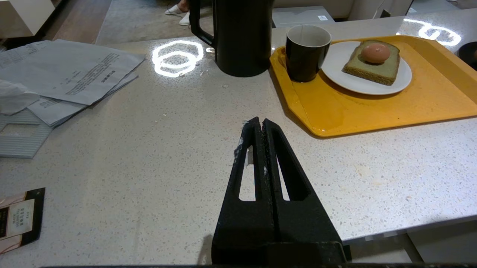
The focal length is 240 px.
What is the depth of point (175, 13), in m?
2.487
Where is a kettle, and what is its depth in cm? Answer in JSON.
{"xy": [240, 40], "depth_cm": 49.5}
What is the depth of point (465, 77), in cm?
51.8
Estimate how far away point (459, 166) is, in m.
0.407
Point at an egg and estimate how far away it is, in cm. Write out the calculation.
Location: (376, 52)
Edge pixels: (375, 43), (375, 63)
Span in pixels = 63 - 43 = 20 px
True span ≈ 4.3 cm
Depth = focal length · true span / span in pixels = 240 · 4.3 / 20 = 51.6 cm
